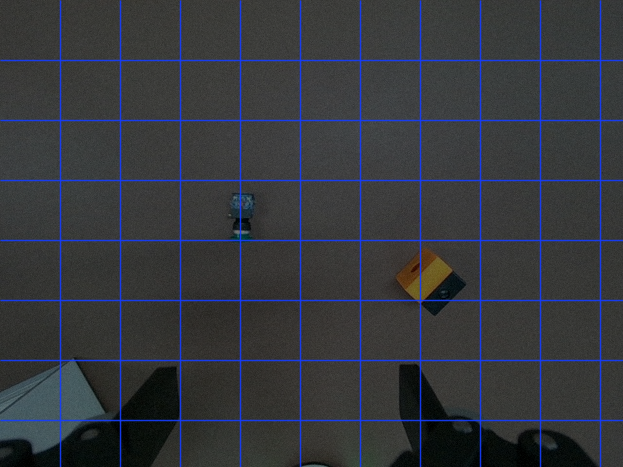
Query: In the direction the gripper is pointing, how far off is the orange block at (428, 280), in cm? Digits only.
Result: 40.2
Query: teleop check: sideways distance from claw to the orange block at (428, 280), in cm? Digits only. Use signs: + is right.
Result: 18.9
